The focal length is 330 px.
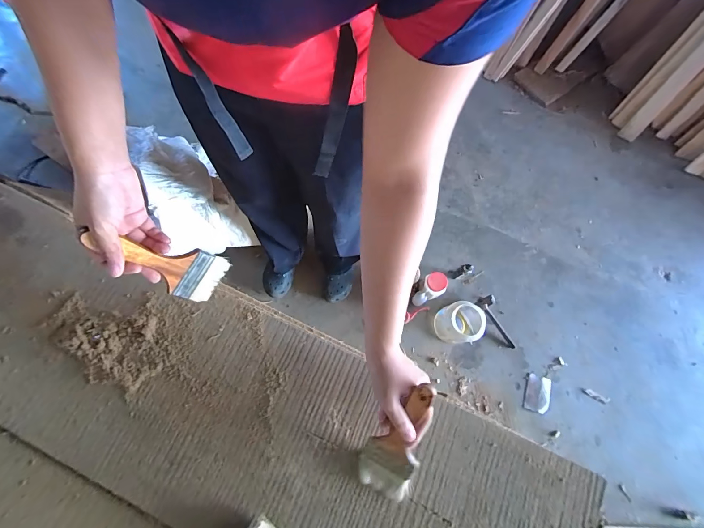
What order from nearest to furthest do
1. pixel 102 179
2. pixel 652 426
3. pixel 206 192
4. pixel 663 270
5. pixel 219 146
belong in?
pixel 102 179 → pixel 219 146 → pixel 206 192 → pixel 652 426 → pixel 663 270

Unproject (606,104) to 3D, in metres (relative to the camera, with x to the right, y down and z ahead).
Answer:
(1.035, -0.649, 1.329)

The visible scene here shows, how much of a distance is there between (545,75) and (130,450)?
5.749ft

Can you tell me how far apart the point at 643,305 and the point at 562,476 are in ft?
3.100

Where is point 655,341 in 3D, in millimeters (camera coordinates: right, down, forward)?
(974, 248, 1048)

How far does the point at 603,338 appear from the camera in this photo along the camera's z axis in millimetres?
1060

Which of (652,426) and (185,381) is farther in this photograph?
(652,426)

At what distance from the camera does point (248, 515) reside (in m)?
0.443

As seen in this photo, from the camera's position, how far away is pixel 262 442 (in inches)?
18.48

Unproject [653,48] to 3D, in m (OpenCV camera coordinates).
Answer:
(1.130, -0.809, 1.226)

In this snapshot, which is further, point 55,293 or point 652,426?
point 652,426

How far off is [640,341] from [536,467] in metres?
0.882

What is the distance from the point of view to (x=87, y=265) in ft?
1.774

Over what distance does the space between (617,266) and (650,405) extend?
0.443 metres

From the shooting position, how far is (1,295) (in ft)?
1.725

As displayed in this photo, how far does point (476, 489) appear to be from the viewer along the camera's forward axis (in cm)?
45.4

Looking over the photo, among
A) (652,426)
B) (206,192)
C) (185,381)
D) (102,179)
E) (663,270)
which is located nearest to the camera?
(102,179)

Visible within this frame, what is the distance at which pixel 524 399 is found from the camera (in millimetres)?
1023

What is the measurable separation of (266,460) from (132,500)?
7.18 inches

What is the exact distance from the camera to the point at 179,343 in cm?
50.9

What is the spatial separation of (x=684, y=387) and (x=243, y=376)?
1310mm

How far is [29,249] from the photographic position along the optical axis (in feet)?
1.794
